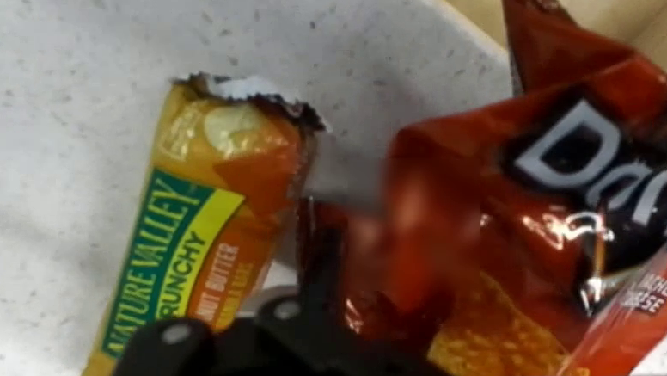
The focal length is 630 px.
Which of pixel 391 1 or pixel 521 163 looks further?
pixel 391 1

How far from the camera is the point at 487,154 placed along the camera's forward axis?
0.435 feet

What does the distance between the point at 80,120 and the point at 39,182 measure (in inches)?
1.01

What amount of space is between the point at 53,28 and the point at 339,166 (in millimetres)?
87

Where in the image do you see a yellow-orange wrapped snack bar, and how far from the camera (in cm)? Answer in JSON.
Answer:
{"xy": [201, 215], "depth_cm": 16.8}

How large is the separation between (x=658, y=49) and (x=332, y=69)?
20.2cm

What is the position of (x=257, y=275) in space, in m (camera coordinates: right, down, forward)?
(-0.021, 0.025, 0.181)

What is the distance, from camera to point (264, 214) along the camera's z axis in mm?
171

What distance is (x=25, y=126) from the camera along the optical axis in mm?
194

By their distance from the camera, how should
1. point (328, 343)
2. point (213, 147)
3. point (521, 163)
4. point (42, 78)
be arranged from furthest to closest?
point (42, 78)
point (213, 147)
point (521, 163)
point (328, 343)

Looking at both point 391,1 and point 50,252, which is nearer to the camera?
point 391,1

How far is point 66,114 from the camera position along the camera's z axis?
0.629 ft

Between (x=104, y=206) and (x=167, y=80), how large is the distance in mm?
47

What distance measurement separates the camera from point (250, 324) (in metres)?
0.12

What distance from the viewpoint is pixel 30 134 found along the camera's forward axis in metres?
0.20

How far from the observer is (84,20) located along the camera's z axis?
179mm

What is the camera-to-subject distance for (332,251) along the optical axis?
0.465ft

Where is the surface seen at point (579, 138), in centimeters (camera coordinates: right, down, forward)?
(5.2, -1.0, 12.8)
